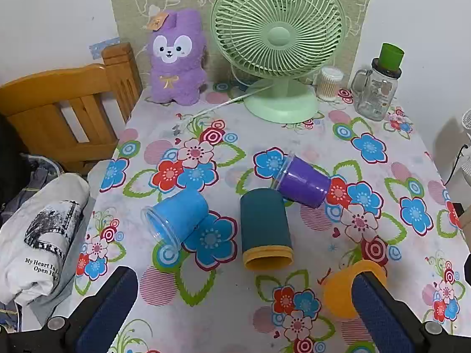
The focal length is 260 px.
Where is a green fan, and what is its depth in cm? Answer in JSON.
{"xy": [278, 22], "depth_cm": 31.6}
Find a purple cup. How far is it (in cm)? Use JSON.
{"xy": [297, 179], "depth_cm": 37.5}
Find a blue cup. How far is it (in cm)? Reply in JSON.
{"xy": [171, 221], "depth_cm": 32.8}
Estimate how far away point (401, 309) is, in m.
0.073
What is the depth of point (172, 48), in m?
0.474
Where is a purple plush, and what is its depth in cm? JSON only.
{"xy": [176, 47], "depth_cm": 47.3}
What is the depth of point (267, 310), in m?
0.321
